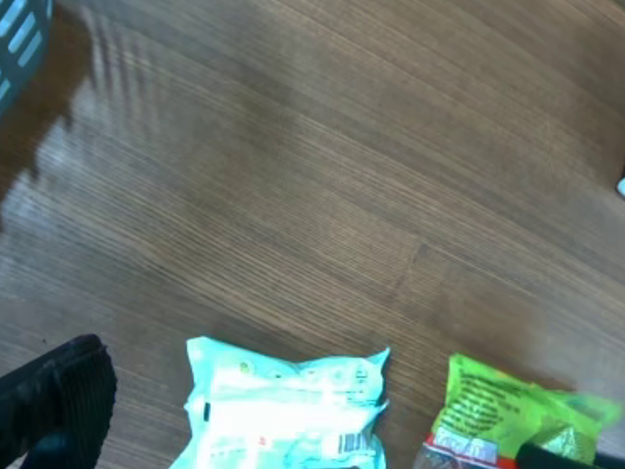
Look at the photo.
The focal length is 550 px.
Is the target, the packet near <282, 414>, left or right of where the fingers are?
Left.
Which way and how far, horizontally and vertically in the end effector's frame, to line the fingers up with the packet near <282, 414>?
6.0 cm to the left / 19.0 cm down.
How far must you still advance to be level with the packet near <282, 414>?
Roughly 14.8 cm.
